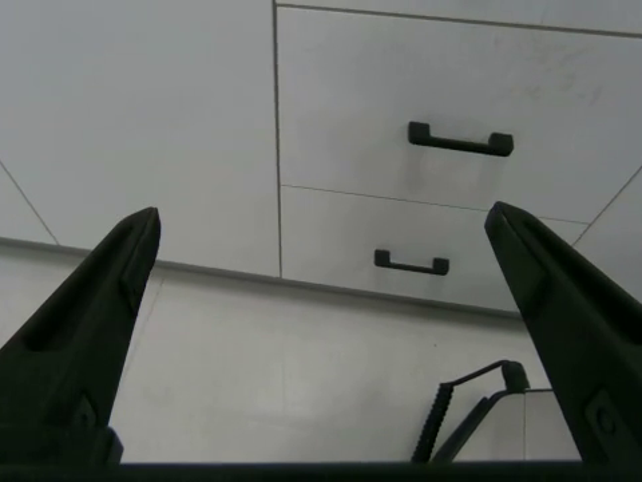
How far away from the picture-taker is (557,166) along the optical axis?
1.499 ft

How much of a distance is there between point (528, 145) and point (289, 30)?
25.5cm

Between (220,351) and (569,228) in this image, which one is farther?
(220,351)

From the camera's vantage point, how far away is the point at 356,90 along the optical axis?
41.0cm

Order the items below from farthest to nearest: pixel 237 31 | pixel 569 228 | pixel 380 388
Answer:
pixel 380 388 → pixel 569 228 → pixel 237 31

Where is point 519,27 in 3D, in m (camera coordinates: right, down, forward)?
(0.154, -0.167, 0.351)

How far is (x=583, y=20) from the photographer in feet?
1.119

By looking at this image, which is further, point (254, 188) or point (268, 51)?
point (254, 188)

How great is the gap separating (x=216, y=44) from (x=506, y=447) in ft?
2.163

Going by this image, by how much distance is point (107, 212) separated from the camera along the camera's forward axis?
613 millimetres

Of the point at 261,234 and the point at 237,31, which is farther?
the point at 261,234

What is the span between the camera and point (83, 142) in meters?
0.507

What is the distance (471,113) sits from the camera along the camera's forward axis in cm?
41.7

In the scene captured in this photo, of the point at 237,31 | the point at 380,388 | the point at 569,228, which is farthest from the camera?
the point at 380,388

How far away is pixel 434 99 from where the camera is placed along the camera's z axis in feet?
1.345

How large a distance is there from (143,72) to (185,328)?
0.452 m

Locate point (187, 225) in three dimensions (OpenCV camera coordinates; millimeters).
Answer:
(-192, -22, 614)

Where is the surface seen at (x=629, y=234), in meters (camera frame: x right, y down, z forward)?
(0.360, -0.007, 0.529)

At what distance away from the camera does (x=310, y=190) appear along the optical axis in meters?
0.525

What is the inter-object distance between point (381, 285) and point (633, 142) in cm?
35.6

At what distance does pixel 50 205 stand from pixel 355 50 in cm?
50.6

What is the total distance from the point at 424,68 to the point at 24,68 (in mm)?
399

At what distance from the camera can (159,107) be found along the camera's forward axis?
451 mm
